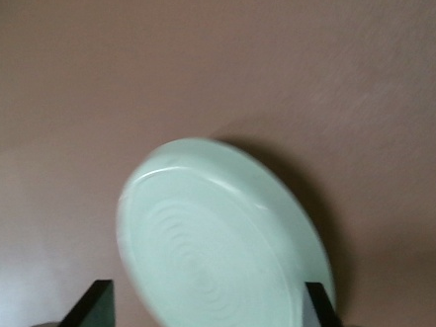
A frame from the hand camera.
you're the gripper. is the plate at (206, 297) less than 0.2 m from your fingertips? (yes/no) Yes
